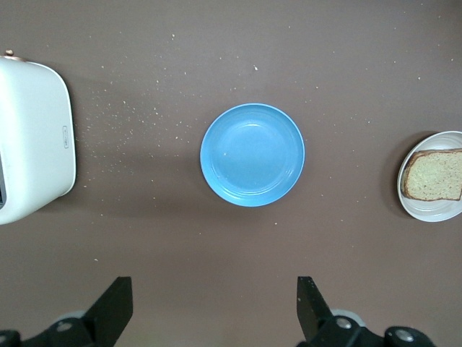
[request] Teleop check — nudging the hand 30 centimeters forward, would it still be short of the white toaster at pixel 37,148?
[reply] No
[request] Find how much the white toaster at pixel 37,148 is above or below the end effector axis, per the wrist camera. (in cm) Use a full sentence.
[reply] Relative to where the jaws point in the wrist view, the white toaster at pixel 37,148 is 8.1 centimeters up.
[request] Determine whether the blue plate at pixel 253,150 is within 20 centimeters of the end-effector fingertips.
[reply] No
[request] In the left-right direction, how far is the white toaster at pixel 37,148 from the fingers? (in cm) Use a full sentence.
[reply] To line the gripper up with the white toaster at pixel 37,148, it needs to move 26.6 centimeters to the left.
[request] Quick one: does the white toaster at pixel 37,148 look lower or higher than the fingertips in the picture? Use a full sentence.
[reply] The white toaster at pixel 37,148 is higher in the picture.
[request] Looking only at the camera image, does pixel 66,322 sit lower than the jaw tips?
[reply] Yes.
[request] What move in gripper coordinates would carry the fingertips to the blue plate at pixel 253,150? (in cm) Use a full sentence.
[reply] Move the gripper 4.7 centimeters to the right, 8.0 centimeters up and 38.4 centimeters forward.
